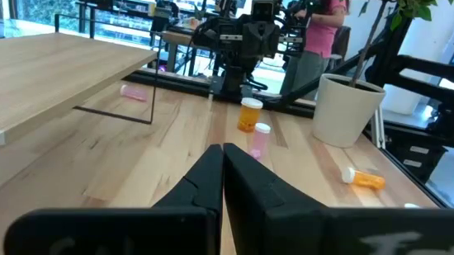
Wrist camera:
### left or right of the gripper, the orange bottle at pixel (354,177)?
From what I can see, right.

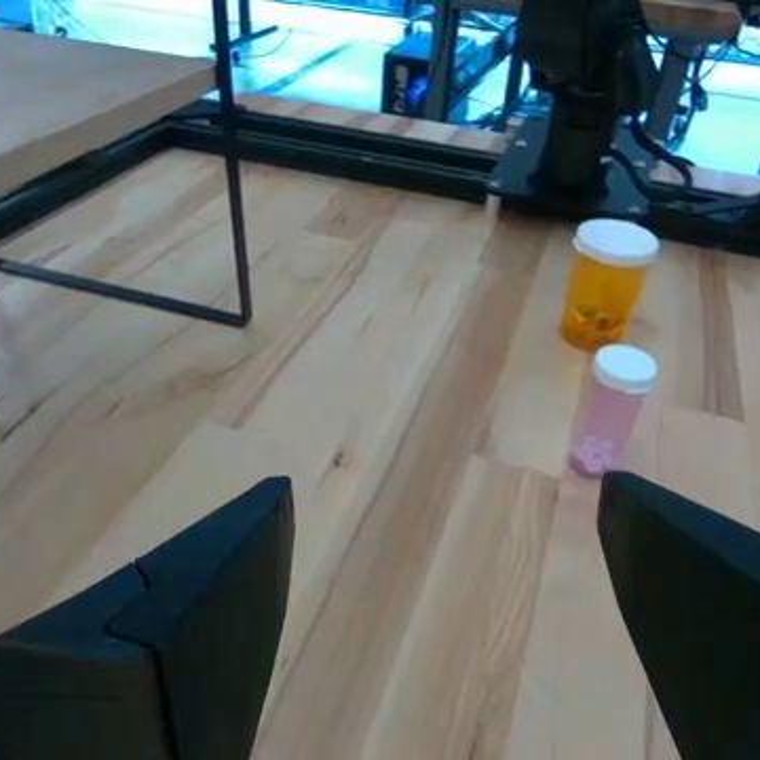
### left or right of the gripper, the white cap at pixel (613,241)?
From what I can see, right.

